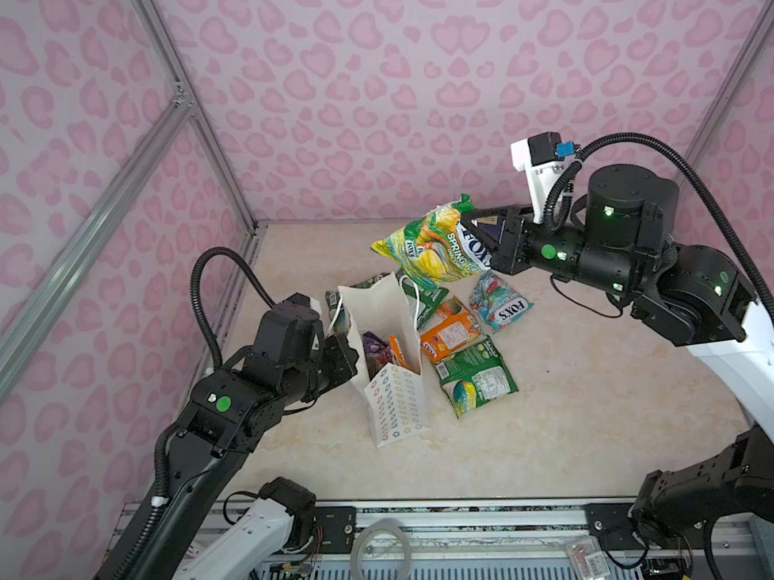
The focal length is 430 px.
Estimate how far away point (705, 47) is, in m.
0.904
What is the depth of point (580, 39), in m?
0.899
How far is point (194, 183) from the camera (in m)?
1.007
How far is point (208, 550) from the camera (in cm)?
53.4
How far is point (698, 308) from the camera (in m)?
0.362
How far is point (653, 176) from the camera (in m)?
0.368
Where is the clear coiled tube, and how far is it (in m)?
(393, 526), 0.708 m
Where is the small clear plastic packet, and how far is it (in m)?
(586, 557), 0.701 m
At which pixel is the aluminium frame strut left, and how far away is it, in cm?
(176, 106), 90.2 cm
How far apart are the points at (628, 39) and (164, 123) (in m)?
0.964
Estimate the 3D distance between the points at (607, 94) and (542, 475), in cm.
82.8
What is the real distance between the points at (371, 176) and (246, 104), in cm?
33.5
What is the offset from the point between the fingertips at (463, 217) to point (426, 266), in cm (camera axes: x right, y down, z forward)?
-4.6, 6.1, 4.4
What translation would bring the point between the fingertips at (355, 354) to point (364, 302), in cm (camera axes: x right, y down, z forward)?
0.2, -7.6, 7.7
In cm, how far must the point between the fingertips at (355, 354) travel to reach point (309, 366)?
15.0
